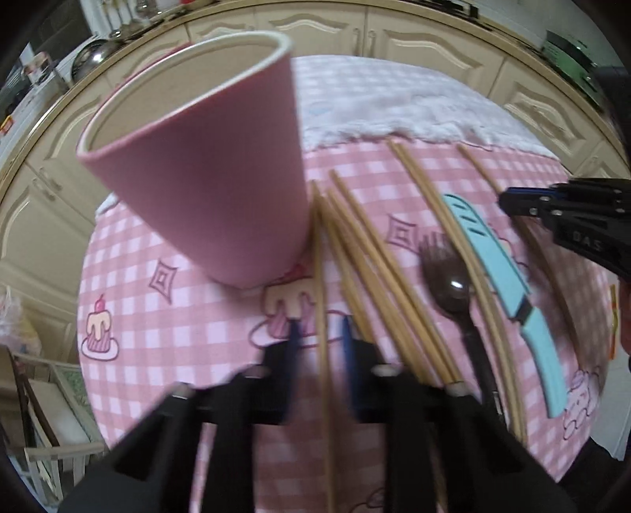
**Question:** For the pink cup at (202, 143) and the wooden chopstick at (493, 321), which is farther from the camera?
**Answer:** The more distant is the wooden chopstick.

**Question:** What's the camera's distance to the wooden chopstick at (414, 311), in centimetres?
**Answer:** The depth is 12.6 centimetres.

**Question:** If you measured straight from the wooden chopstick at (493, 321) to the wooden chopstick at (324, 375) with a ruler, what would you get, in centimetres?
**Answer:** ~11.0 centimetres

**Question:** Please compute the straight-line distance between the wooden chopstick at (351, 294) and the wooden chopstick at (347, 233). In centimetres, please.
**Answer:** Around 3.7 centimetres, point to point.

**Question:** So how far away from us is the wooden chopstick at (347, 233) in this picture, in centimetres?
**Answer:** That's 14.6 centimetres.

